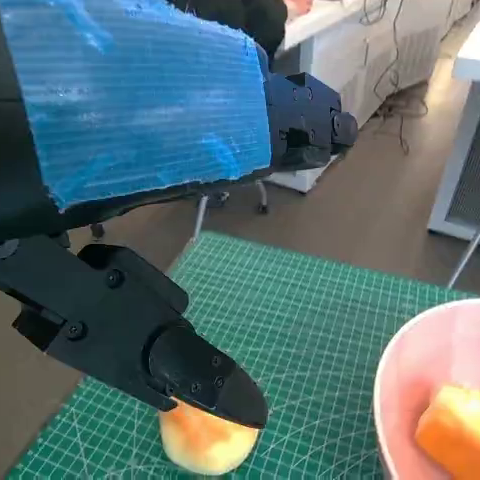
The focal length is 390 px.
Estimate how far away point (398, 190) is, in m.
1.838
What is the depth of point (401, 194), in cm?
181.6
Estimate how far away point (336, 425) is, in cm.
31.6
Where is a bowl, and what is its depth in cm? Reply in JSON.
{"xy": [474, 336], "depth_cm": 30.7}
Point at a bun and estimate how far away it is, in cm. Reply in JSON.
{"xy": [207, 445], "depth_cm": 26.4}
